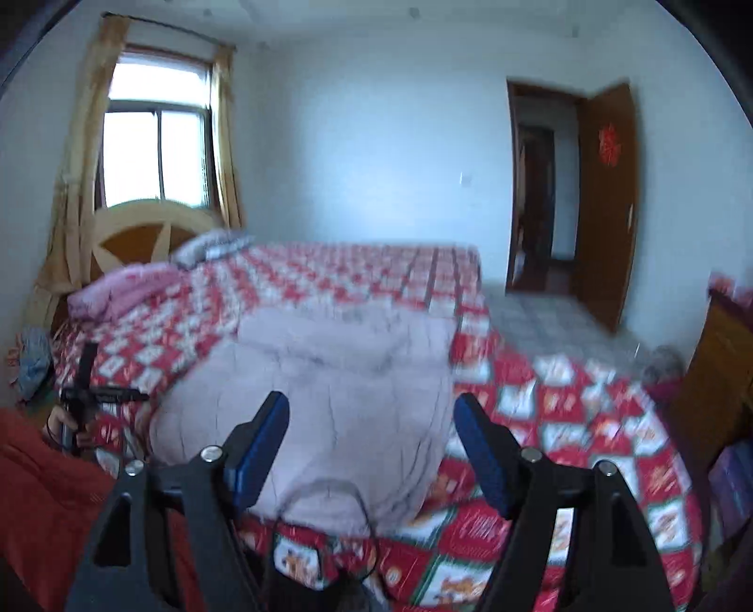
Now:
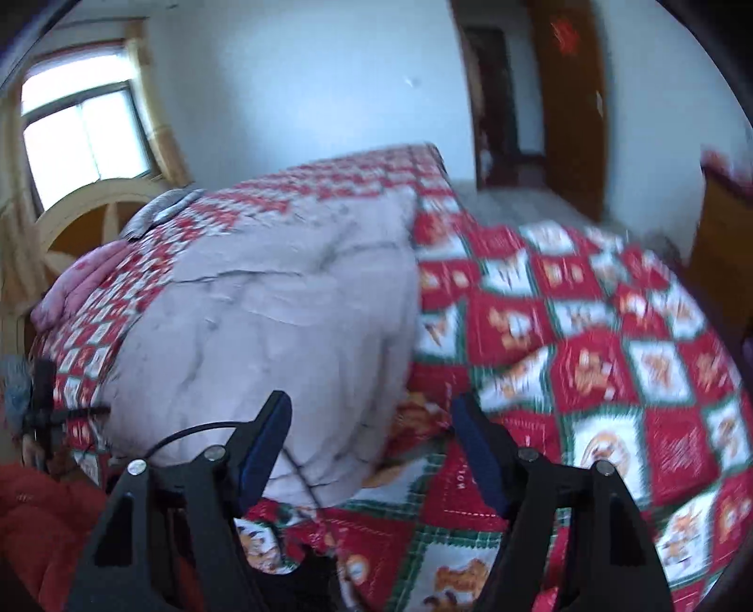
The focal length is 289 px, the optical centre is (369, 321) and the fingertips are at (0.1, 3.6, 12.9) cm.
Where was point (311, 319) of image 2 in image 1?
[370, 412]
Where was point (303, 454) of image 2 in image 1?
[370, 502]
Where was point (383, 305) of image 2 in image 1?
[427, 414]
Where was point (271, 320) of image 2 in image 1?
[341, 407]
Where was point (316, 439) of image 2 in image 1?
[380, 494]
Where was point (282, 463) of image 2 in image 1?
[354, 506]
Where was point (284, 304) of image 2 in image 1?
[348, 395]
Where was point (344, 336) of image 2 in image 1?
[398, 430]
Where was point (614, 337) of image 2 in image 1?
[583, 453]
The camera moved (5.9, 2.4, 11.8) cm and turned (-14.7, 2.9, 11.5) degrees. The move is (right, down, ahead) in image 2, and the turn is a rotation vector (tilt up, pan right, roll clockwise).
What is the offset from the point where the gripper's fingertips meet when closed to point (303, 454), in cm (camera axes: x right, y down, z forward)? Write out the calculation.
In image 1: (370, 502)
Lens distortion: too large to triangulate
Depth: about 17.8 cm
Right of the camera: about -4.4 cm
Down from the camera: about 9.0 cm
Offset = (right, down, depth) - fingertips = (-4.4, 9.0, 17.8) - (0.1, 3.6, 12.9) = (-4.5, 5.4, 4.9) cm
Between the fingers? no
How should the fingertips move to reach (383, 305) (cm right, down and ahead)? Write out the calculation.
In image 1: (427, 414)
Lens distortion: too large to triangulate
Depth: about 26.0 cm
Right of the camera = (x - centre x) * depth / focal length = (383 - 369) * 26.0 / 289 = 1.3 cm
Down from the camera = (y - centre y) * depth / focal length = (305 - 321) * 26.0 / 289 = -1.4 cm
Offset = (right, down, depth) - fingertips = (1.3, -1.4, 26.0) - (0.1, 3.6, 12.9) = (1.2, -5.0, 13.1) cm
Between the fingers? no
